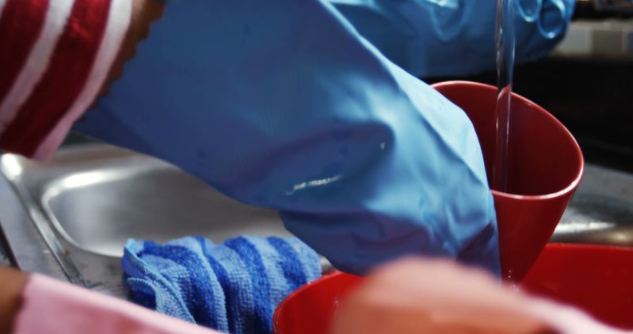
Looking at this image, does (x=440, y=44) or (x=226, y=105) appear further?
(x=440, y=44)

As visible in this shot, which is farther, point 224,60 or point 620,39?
point 620,39

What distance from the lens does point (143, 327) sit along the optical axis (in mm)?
321

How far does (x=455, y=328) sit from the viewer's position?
23 cm

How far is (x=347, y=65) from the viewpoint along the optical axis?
1.38ft

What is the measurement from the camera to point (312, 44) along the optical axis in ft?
1.37

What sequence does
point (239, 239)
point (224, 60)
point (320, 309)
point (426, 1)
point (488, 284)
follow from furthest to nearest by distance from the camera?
point (426, 1), point (239, 239), point (320, 309), point (224, 60), point (488, 284)

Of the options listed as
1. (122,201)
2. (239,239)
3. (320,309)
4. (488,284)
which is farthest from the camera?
(122,201)

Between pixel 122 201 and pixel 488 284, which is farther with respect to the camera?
pixel 122 201

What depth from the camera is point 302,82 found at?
42cm

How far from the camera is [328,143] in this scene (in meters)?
0.42

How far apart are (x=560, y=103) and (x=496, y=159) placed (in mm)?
593

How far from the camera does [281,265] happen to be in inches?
27.3

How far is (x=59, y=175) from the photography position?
1.11 metres

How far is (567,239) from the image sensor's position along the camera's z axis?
31.4 inches

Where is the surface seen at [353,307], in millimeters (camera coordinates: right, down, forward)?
(11, 42, 236)

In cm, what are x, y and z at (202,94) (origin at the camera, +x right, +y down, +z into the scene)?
(-6, -4, 42)

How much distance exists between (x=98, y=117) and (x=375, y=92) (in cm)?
15

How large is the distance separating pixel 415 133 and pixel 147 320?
0.61 feet

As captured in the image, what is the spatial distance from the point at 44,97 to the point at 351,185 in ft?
0.53

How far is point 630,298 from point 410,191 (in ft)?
1.01

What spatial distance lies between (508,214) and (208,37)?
0.20m

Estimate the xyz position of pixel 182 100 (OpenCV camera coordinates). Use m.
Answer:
(-0.07, -0.04, 0.42)
